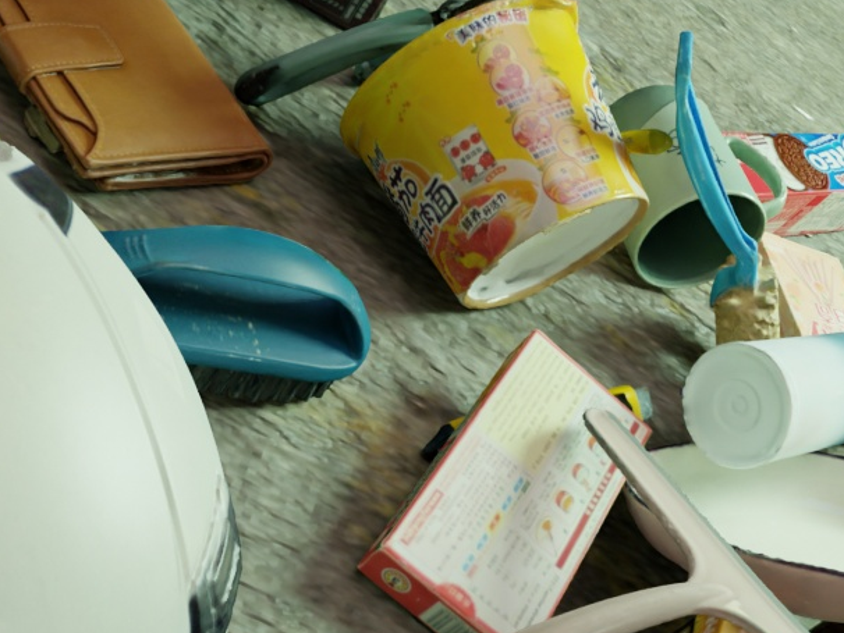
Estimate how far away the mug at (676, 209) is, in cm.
79.0
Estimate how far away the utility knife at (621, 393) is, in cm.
63.9
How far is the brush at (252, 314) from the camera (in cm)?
51.0
